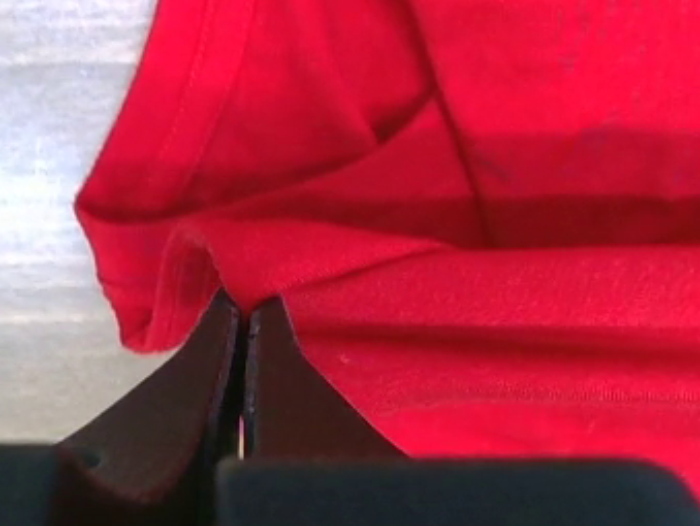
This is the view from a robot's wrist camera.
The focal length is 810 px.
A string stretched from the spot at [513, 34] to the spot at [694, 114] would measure 5.4 cm.
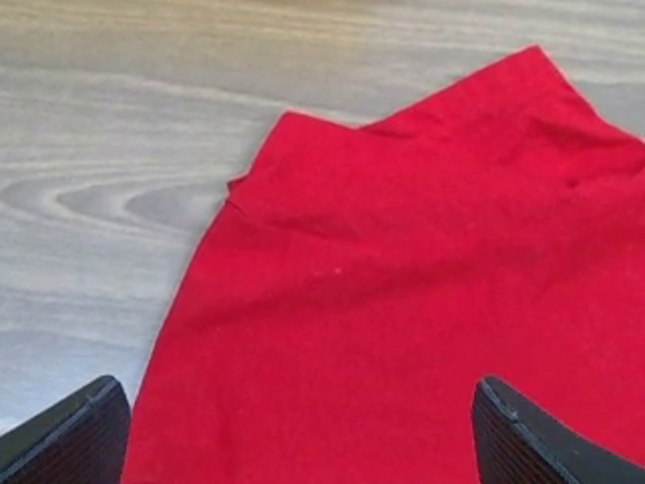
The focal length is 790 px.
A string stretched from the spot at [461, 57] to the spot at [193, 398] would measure 20.0 cm.
